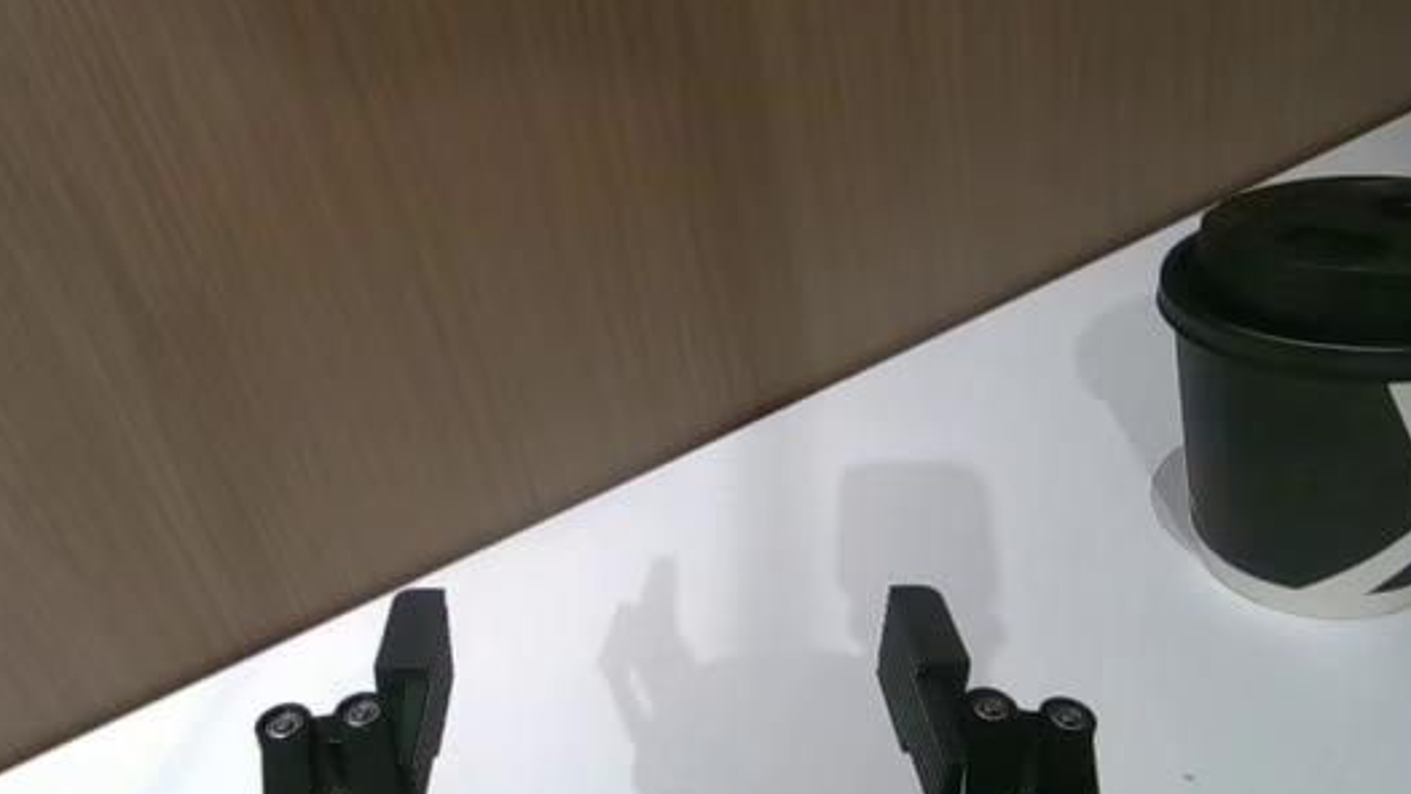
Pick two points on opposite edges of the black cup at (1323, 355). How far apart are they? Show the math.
Real size ~ 12.1 cm
Endpoints: (1323, 178), (1323, 615)
Size in pixels = 615 - 178 = 437 px
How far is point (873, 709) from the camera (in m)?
0.301
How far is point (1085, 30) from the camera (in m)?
0.454
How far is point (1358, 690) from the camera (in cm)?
27.1
